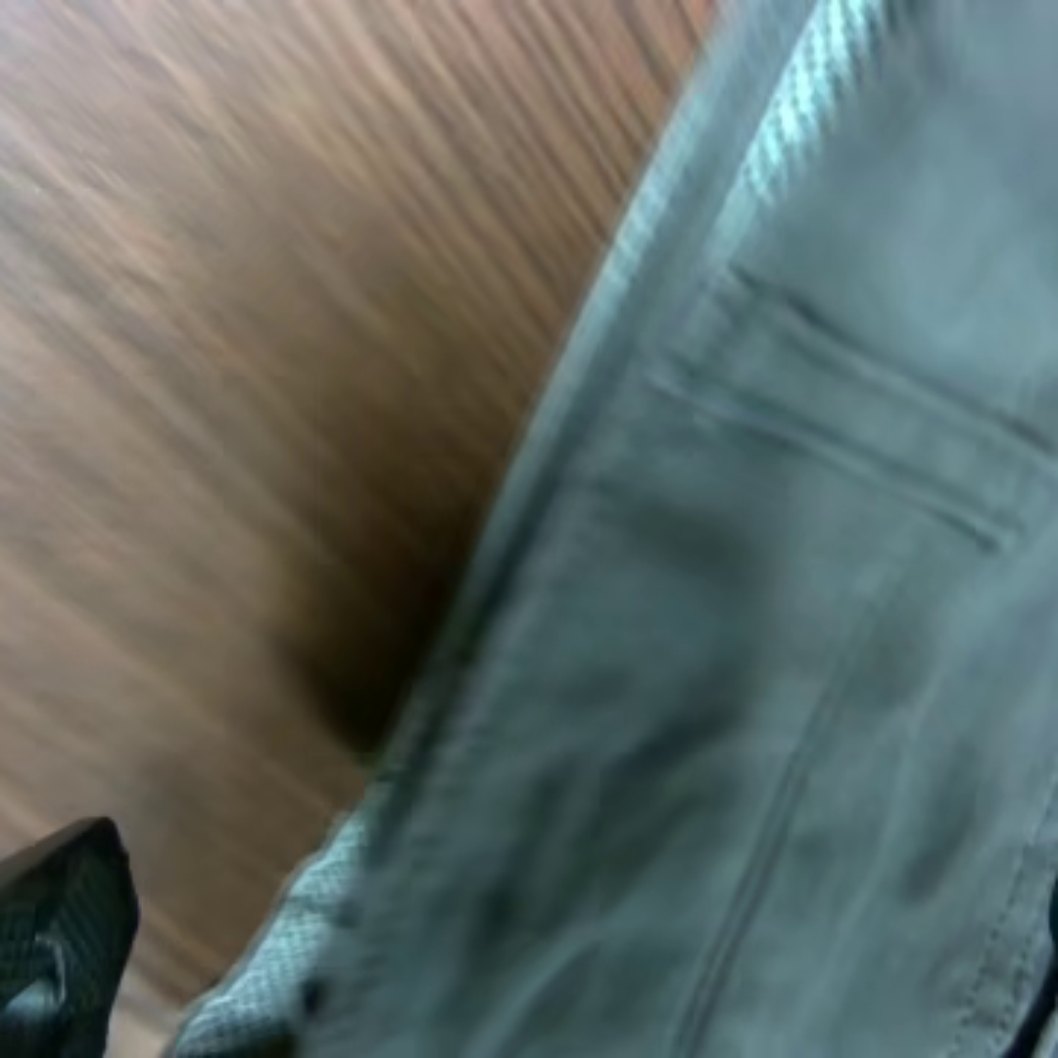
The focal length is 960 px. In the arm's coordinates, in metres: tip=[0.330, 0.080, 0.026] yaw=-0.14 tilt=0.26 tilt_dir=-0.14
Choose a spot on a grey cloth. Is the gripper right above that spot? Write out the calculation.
Grey cloth: pixel (1027, 474)
Going straight down, the gripper lands at: (519, 649)
Error right in the picture ≈ 0.075 m
Error up in the picture ≈ 0.019 m
Picture right, in the arm's axes = (cos(yaw), sin(yaw)) = (cos(-0.14), sin(-0.14)) = (0.990, -0.140)
Picture up, in the arm's axes = (-sin(yaw), cos(yaw)) = (0.140, 0.990)
Move = error right × picture right + error up × picture up = 0.075 × (0.990, -0.140) + 0.019 × (0.140, 0.990) = (0.077, 0.008) m
Goal = tip + move = (0.330, 0.080) + (0.077, 0.008) = (0.407, 0.088) m
Distance to move = √(0.077² + 0.008²) = 0.077 m
Lined up (within 0.02 m)? 0.077 ≥ 0.02, so no
